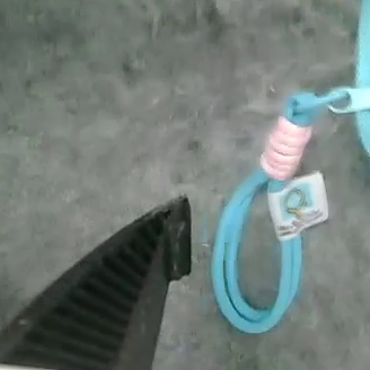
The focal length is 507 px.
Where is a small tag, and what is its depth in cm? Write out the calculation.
Location: (299, 202)
Edge pixels: (291, 180), (307, 228)
Size in pixels = sqrt((307 - 291)^2 + (228 - 180)^2) = 51 px
Actual size: about 2.5 cm
Distance = focal length * actual size / size in pixels = 507 * 2.5 / 51 = 24.9 cm
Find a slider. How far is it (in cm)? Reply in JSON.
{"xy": [366, 98], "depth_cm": 21.7}
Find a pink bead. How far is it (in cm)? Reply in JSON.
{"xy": [283, 146], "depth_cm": 23.3}
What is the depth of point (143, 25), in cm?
24.0
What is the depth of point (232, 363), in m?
0.241
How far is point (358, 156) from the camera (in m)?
0.269
